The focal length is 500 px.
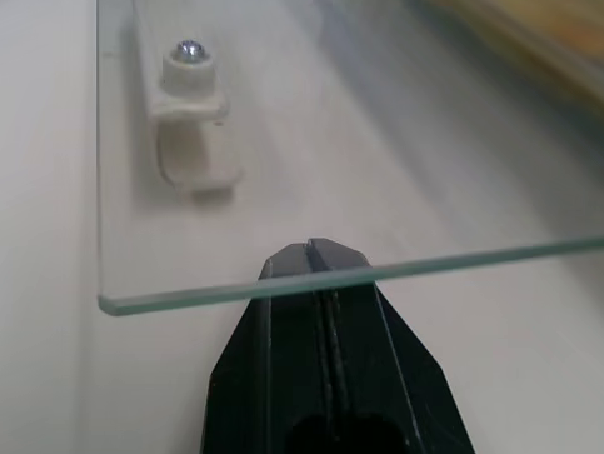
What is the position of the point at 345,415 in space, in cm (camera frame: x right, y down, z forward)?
(0.5, 2.3, 5.9)

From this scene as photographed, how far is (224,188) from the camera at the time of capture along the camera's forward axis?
122 mm

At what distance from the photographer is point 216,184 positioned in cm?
12.2

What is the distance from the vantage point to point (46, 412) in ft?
0.311

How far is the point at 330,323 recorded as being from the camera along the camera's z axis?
69mm

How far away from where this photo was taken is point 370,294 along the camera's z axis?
0.244 ft

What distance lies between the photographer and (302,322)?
0.225ft

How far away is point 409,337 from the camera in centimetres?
6.8

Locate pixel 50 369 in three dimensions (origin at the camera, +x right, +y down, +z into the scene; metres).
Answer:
(-0.053, 0.030, 0.101)

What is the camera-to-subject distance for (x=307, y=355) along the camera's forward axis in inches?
2.53

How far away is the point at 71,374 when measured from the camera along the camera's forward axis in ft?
0.329

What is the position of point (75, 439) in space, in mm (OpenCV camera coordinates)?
(-43, 41, 92)
